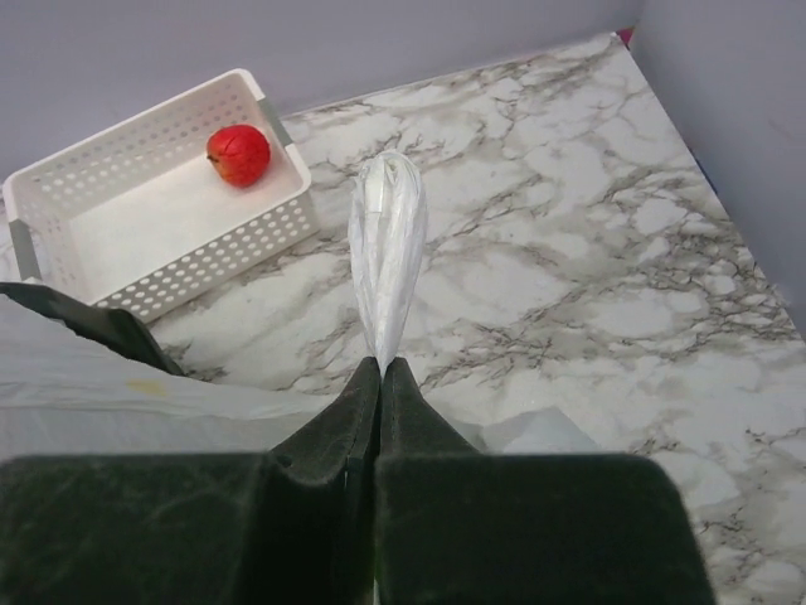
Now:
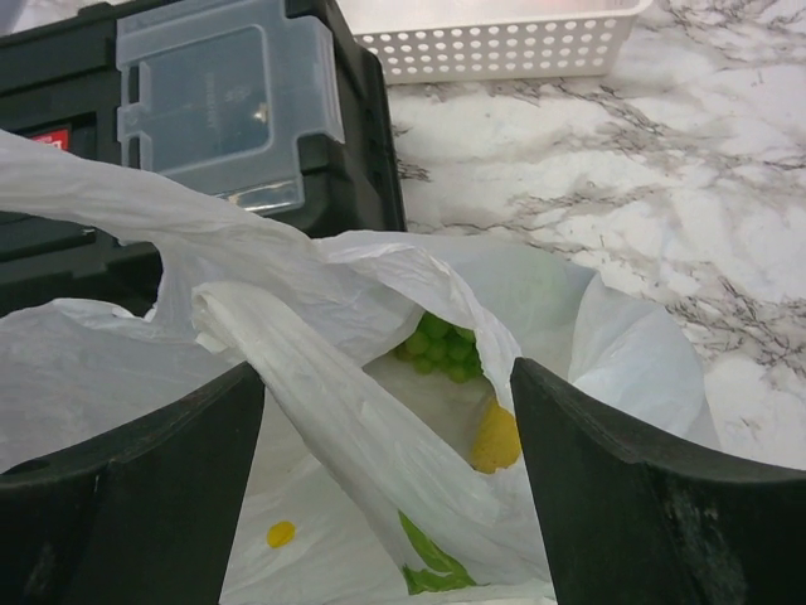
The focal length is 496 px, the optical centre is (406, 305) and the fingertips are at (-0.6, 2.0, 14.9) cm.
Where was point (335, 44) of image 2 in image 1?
[70, 325]
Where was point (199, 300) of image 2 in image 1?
out of view
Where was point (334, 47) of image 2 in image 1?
[70, 327]
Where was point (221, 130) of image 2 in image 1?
out of view
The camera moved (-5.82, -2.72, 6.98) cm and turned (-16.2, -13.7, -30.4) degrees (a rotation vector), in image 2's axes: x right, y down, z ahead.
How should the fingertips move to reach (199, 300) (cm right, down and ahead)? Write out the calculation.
Same point in image 1: out of view, so can't triangulate
Depth ≈ 15.2 cm
Right of the camera = (x - centre x) × depth / focal length = (199 - 406) × 15.2 / 496 = -6.3 cm
Down from the camera = (y - centre y) × depth / focal length = (300 - 305) × 15.2 / 496 = -0.2 cm
Offset = (right, down, depth) - fingertips = (-6.3, -0.2, 15.2) - (-0.6, 2.0, 14.9) = (-5.7, -2.2, 0.3) cm
Between the fingers? no
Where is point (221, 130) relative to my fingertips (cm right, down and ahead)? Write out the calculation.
Same point in image 1: out of view, so can't triangulate
Depth ≈ 25.6 cm
Right of the camera ≈ -9.7 cm
Down from the camera ≈ -9.1 cm
Offset = (right, down, depth) - fingertips = (-9.7, -9.1, 25.6) - (-0.6, 2.0, 14.9) = (-9.1, -11.1, 10.7) cm
Between the fingers? no
